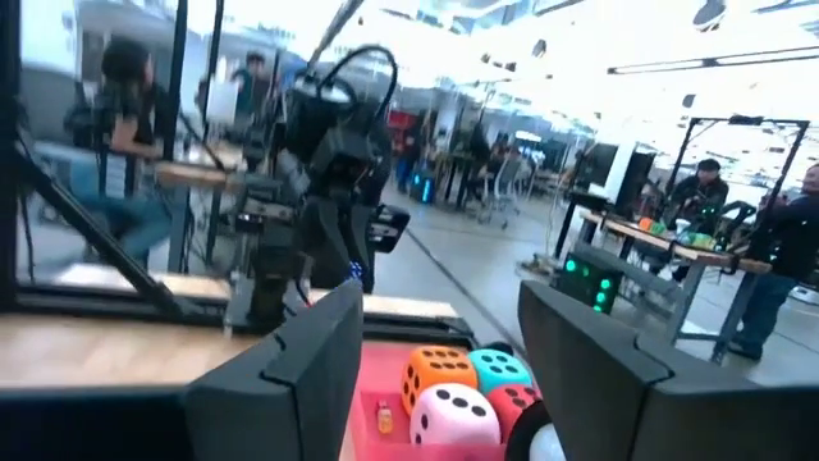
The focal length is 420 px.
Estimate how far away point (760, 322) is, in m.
3.20
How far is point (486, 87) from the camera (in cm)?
561.9
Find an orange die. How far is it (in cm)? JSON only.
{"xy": [439, 365], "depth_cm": 53.2}
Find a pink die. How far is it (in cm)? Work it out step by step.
Position in the image: (453, 418)
Edge pixels: (412, 413), (494, 413)
Span in pixels = 494 - 412 = 82 px
Real span ≈ 9.4 cm
Distance = focal length × real span / span in pixels = 420 × 9.4 / 82 = 48.1 cm
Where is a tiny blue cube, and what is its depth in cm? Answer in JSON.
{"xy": [502, 370], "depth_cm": 55.3}
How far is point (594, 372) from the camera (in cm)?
7.3
